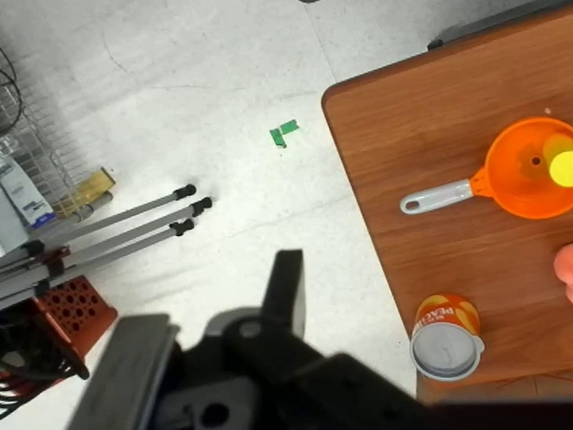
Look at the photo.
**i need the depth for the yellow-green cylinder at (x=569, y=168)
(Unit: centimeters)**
Roughly 42.7 centimetres.

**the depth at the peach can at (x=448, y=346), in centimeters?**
Approximately 54.8 centimetres.

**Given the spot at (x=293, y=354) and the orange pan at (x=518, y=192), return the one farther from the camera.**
The orange pan at (x=518, y=192) lies farther out.

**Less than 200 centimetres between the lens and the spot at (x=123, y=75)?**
yes

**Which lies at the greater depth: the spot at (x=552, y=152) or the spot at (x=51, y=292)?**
Probably the spot at (x=51, y=292).

